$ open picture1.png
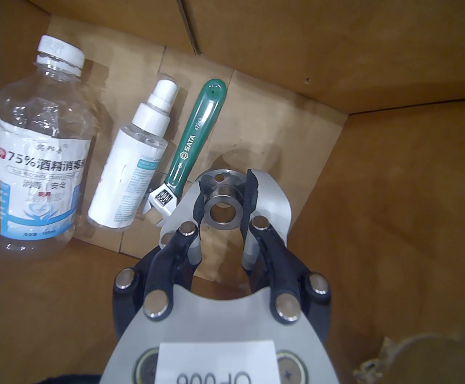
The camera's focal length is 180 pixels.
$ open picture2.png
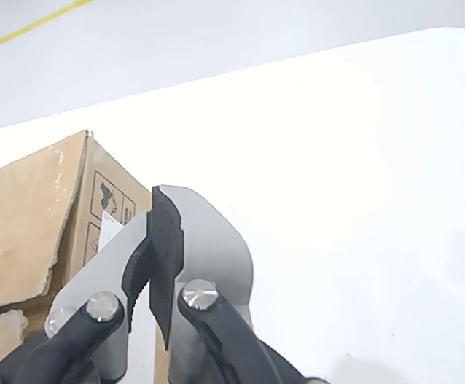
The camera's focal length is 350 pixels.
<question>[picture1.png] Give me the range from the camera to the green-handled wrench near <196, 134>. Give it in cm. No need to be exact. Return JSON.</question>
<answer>{"value_cm": 16}</answer>
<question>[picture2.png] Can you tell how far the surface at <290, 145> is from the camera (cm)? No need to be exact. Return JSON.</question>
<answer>{"value_cm": 36}</answer>
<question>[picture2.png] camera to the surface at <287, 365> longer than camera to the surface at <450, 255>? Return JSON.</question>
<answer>{"value": false}</answer>
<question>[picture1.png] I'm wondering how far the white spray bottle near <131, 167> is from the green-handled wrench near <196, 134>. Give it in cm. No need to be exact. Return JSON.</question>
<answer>{"value_cm": 6}</answer>
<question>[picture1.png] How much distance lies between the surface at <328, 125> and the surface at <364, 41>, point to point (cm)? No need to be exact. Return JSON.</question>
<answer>{"value_cm": 10}</answer>
